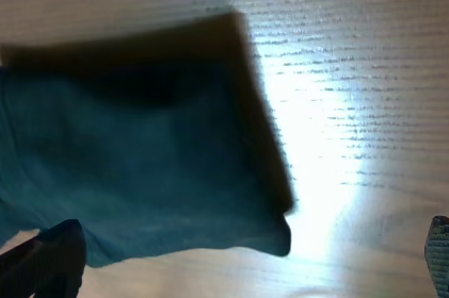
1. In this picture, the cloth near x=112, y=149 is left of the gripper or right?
left
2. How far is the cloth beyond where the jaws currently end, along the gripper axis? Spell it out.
seven centimetres
